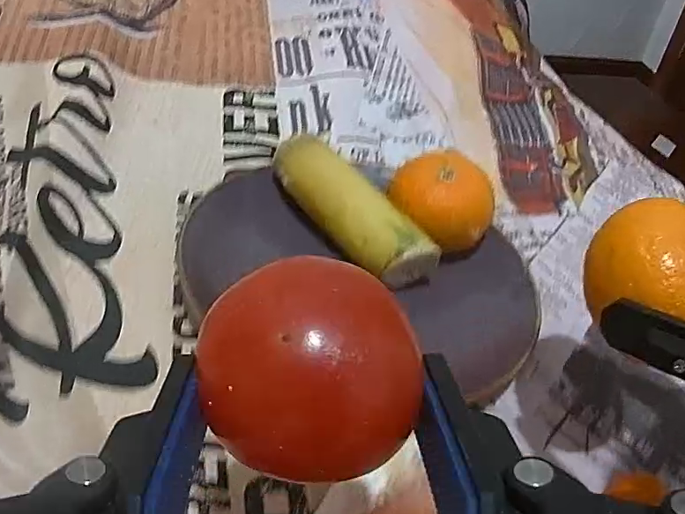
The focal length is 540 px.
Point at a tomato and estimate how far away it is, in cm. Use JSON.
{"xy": [308, 368], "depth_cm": 9.6}
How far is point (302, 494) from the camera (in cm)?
20.5
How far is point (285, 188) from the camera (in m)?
0.326
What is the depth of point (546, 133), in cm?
43.0
